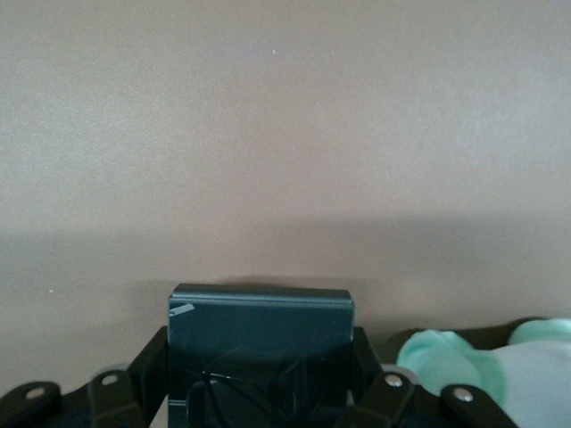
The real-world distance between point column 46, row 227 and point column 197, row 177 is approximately 8.0 cm.
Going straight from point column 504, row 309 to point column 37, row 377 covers 25.7 cm.
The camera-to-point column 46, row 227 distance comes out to 17.3 cm.
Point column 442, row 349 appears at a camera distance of 17.6 cm.
